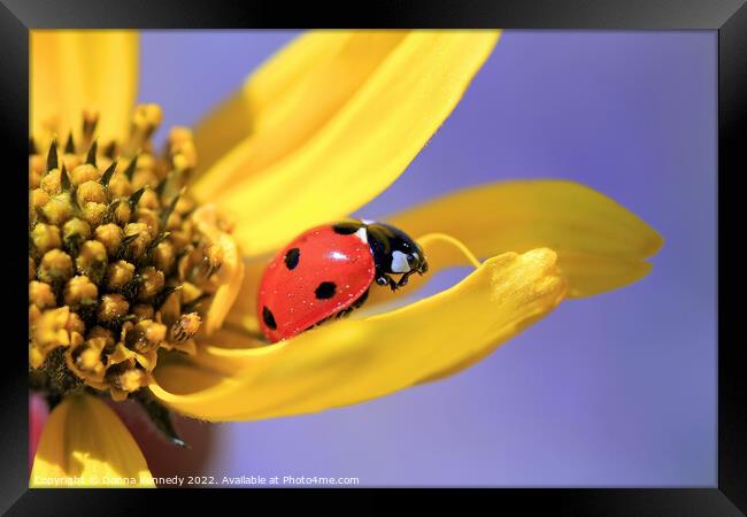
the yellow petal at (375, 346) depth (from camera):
5 cm
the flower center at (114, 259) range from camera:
6 cm
